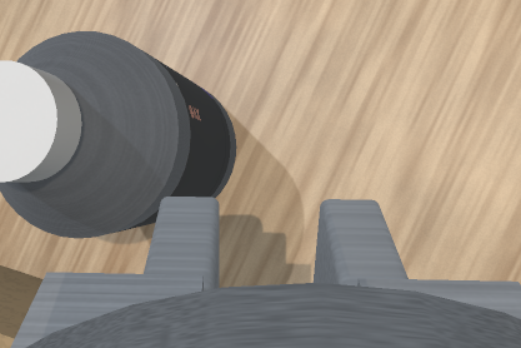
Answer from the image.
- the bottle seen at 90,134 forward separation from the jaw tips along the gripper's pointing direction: 0.050 m
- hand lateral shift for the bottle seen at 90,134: 0.046 m to the left
